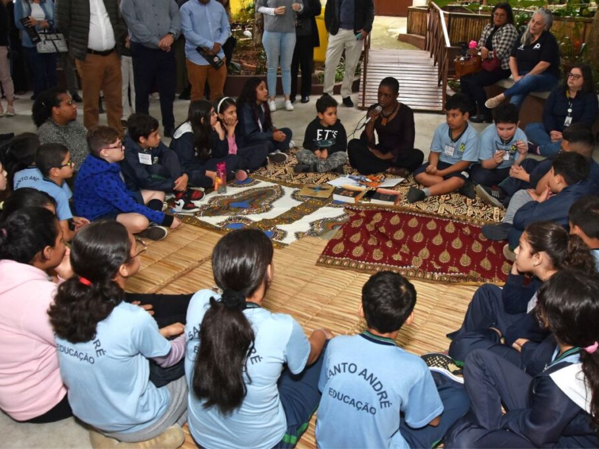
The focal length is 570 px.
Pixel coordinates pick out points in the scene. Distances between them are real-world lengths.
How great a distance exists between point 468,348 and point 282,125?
14.7 feet

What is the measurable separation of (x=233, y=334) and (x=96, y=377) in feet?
1.81

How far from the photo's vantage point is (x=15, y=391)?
220 cm

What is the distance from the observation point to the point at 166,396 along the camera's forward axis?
2.25 metres

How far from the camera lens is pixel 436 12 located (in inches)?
330

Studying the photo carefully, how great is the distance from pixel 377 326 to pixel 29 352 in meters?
1.30

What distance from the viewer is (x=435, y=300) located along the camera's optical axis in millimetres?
3243

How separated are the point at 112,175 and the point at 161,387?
1865 mm

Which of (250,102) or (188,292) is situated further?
(250,102)

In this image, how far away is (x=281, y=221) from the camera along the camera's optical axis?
4.14m

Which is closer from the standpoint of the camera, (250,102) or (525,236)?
(525,236)

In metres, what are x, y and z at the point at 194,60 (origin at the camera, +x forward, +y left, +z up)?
(6.10, 1.13, 1.76)

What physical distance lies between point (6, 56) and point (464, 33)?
6.46m

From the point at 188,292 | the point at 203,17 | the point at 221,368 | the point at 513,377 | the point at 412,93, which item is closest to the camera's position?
the point at 221,368

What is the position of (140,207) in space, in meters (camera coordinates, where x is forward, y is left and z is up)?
(3.83, 1.08, 0.12)

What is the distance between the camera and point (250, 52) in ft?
28.3

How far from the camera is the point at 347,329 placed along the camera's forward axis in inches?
117

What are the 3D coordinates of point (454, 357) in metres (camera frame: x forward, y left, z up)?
(2.57, -0.71, -0.60)

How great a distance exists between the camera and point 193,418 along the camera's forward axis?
207cm

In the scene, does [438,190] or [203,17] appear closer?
[438,190]

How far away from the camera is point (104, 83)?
5.66 meters

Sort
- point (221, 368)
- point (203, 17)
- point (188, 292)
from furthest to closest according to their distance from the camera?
point (203, 17), point (188, 292), point (221, 368)

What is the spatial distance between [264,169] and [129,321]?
3326 mm
